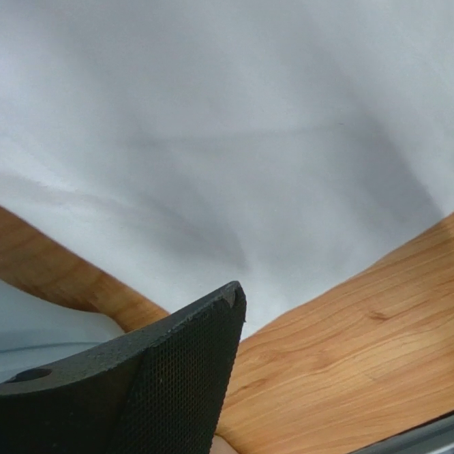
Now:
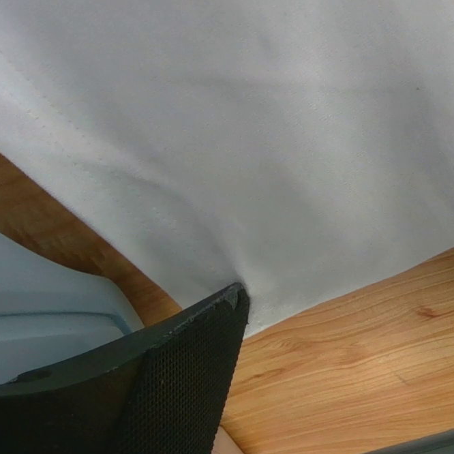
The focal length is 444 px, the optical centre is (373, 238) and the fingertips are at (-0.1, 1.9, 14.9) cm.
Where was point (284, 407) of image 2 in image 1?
[274, 414]
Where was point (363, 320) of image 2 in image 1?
[325, 329]
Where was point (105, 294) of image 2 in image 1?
[102, 327]
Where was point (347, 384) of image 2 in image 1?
[325, 387]
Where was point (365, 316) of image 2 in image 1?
[326, 325]
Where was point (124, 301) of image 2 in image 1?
[121, 331]
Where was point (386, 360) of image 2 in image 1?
[354, 362]
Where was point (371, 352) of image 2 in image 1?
[338, 356]
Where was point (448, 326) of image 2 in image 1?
[400, 326]
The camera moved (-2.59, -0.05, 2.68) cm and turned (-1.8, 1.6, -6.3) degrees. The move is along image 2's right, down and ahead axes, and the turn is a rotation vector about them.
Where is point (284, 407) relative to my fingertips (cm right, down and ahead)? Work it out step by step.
Same point in image 1: (274, 414)
Lens distortion: small
With the camera's turn undone = (274, 414) rotated by (1.8, -1.6, 6.3) degrees = (244, 387)
Shift in x = 244 - 284 = -40 px
Pixels from centre = 244 - 373 = -129 px
Depth = (focal length × move right - pixels from centre × move ahead) / shift = (444 × (-2.59) - (-129) × 2.68) / (-40) = (-1149.96 - (-345.72)) / (-40) = -804.24 / (-40) = 20.1 cm
Right of the camera = (x - centre x) × depth / focal length = (284 - 373) × 20.1 / 444 = -4.0 cm
Down from the camera = (y - centre y) × depth / focal length = (407 - 238) × 20.1 / 444 = 7.7 cm
From the fingertips = (right, down, depth) - fingertips = (-4.0, 7.7, 20.1) - (-0.1, 1.9, 14.9) = (-3.9, 5.8, 5.2) cm
Would the fingertips close on that exact spot? no
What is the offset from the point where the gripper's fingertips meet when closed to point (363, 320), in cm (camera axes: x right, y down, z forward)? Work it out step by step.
Same point in image 1: (325, 329)
Lens distortion: small
With the camera's turn undone = (325, 329) rotated by (1.8, -1.6, 6.3) degrees = (304, 308)
Shift in x = 304 - 363 = -59 px
Pixels from centre = 304 - 373 = -69 px
Depth = (focal length × move right - pixels from centre × move ahead) / shift = (444 × (-2.59) - (-69) × 2.68) / (-59) = (-1149.96 - (-184.92)) / (-59) = -965.04 / (-59) = 16.4 cm
Right of the camera = (x - centre x) × depth / focal length = (363 - 373) × 16.4 / 444 = -0.4 cm
Down from the camera = (y - centre y) × depth / focal length = (320 - 238) × 16.4 / 444 = 3.0 cm
From the fingertips = (right, down, depth) - fingertips = (-0.4, 3.0, 16.4) - (-0.1, 1.9, 14.9) = (-0.3, 1.1, 1.5) cm
Would the fingertips close on that exact spot? no
